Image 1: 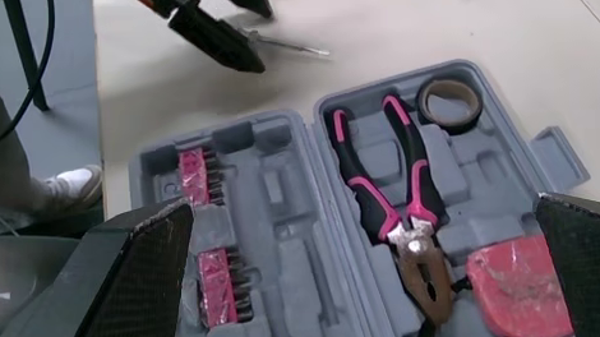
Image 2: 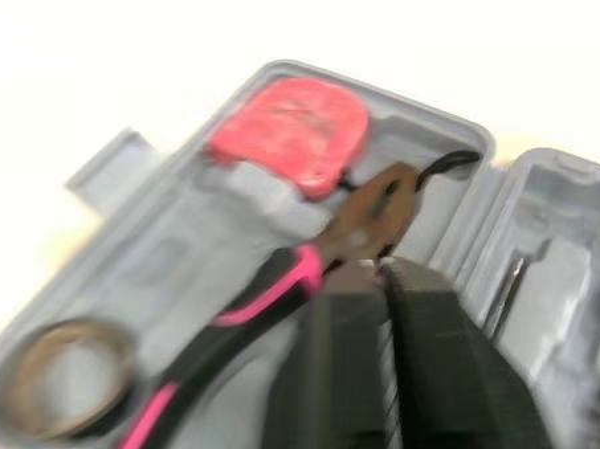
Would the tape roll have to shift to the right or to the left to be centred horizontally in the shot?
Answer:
Right
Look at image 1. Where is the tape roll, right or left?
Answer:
Right
